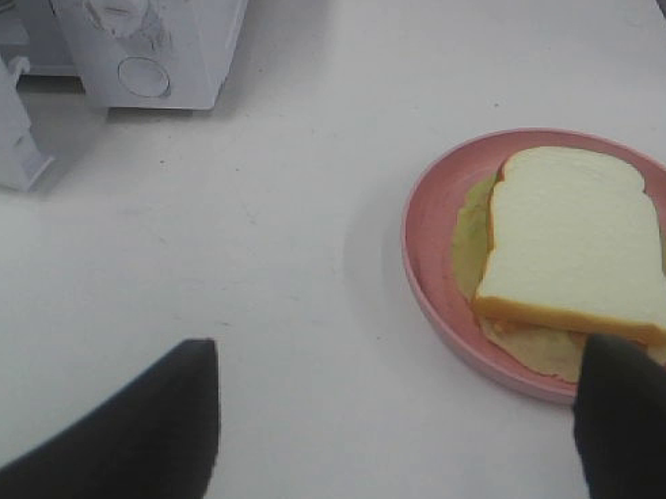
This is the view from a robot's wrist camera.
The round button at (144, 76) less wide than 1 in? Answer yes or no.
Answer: no
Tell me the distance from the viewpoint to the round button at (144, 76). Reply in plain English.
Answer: The camera is 19.5 in from the round button at (144, 76).
